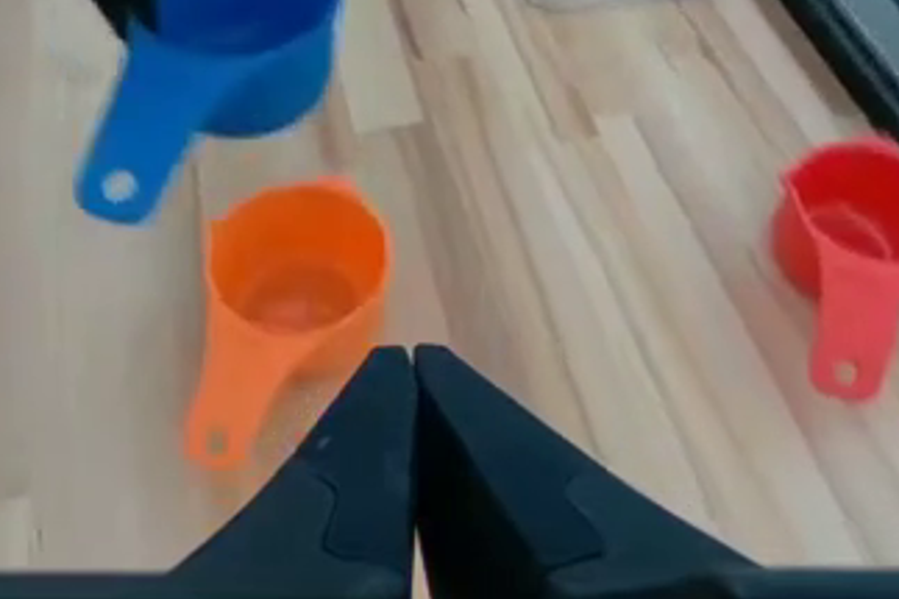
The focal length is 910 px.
Which of the orange cup seen at (299, 243) and the blue cup seen at (224, 76) is closer to the fingertips? Reply in plain English. Out of the blue cup seen at (224, 76) and the orange cup seen at (299, 243), the TCP is closer to the blue cup.
Is the separation between the red cup seen at (869, 207) and the tool tip below 30 centimetres? no
